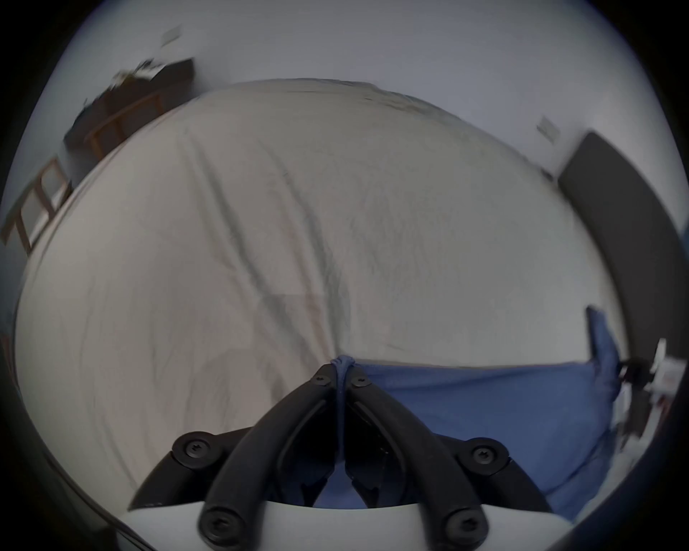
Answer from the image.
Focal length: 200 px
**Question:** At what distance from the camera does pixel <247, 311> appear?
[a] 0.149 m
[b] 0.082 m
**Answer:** a

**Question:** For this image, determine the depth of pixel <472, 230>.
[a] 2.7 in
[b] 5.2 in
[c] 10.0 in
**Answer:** c

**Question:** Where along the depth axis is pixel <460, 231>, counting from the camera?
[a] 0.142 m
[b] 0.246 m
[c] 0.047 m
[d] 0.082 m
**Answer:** b

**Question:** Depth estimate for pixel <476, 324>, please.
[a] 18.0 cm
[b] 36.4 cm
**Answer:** a

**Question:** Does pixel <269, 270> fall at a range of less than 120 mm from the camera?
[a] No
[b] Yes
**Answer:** a

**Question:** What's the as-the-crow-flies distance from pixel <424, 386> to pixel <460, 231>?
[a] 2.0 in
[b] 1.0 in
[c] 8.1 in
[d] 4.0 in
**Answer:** c

